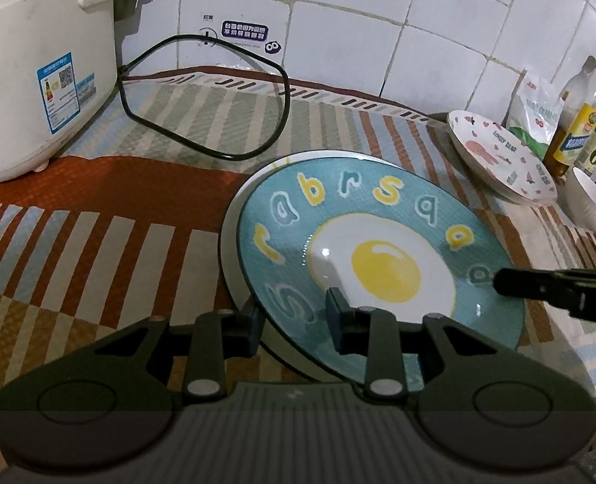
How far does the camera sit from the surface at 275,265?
0.182 m from the camera.
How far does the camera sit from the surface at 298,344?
0.133 m from the camera.
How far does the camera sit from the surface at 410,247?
0.229 m from the camera.
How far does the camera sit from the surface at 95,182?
0.235 m from the camera.
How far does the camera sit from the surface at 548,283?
0.145 m from the camera.
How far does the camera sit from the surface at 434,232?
0.237 m from the camera.
